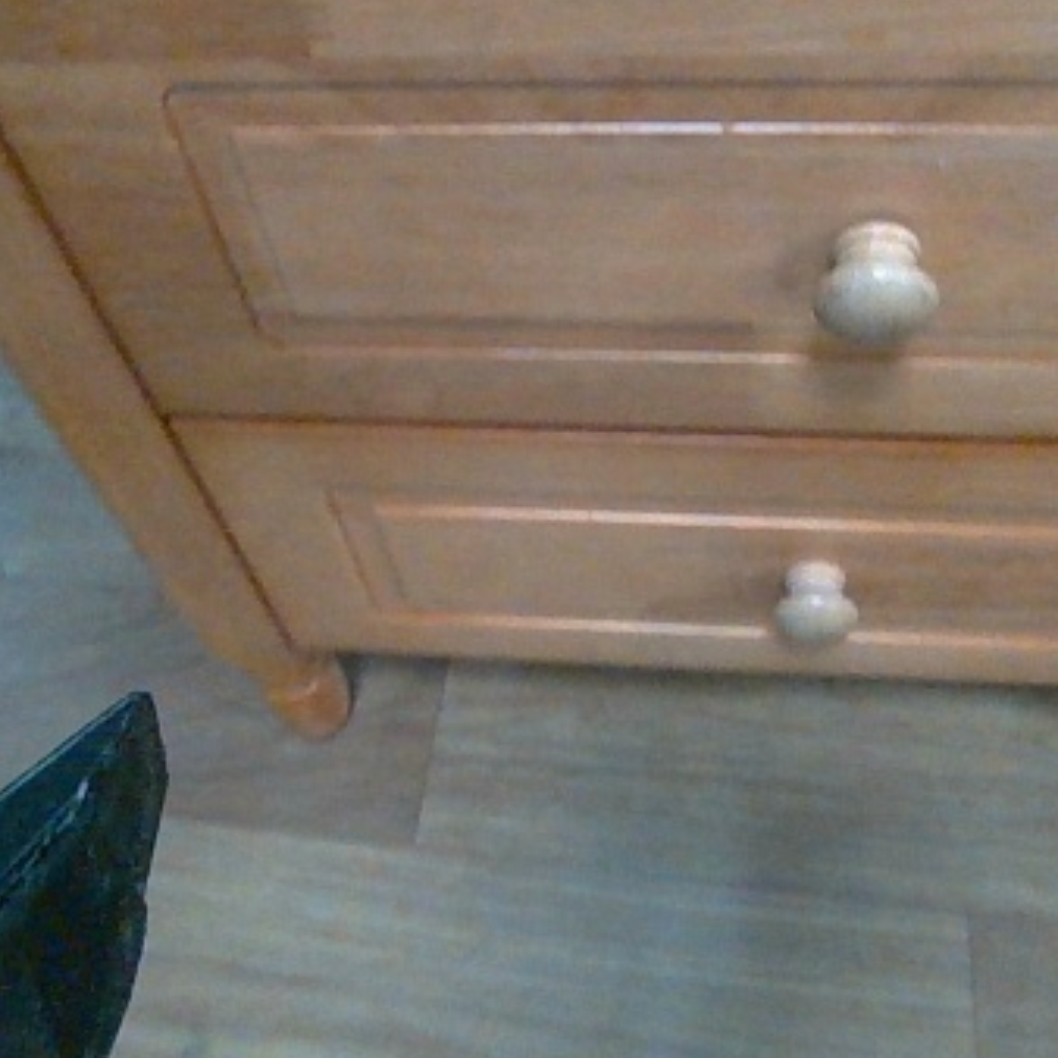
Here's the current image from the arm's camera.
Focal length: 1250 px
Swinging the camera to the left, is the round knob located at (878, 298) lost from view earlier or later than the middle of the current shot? Earlier.
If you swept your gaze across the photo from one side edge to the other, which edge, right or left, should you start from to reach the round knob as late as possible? Left.
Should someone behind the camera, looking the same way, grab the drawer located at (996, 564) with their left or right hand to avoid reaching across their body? Right.
